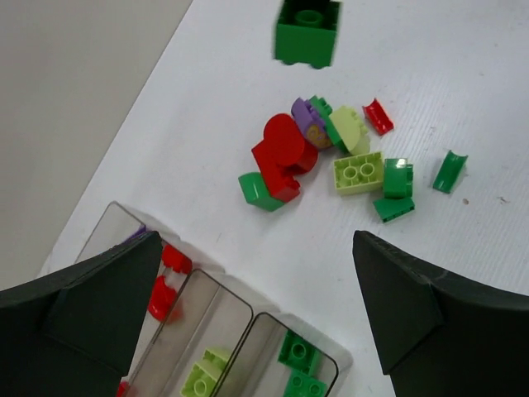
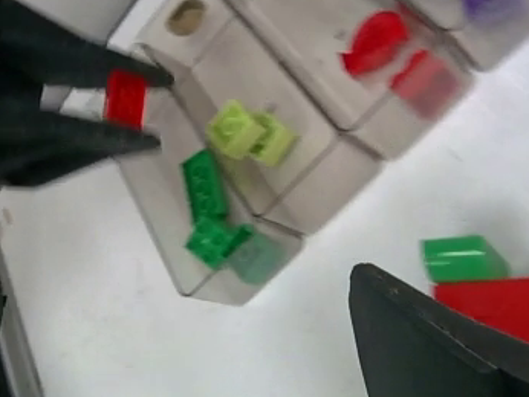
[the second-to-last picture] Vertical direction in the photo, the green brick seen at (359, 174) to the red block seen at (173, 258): down.
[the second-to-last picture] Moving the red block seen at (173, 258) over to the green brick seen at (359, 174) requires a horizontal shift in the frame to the right.
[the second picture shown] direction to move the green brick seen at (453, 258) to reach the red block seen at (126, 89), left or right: left
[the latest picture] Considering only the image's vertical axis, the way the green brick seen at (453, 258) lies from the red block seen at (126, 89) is down.
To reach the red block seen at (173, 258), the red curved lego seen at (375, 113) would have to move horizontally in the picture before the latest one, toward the left.
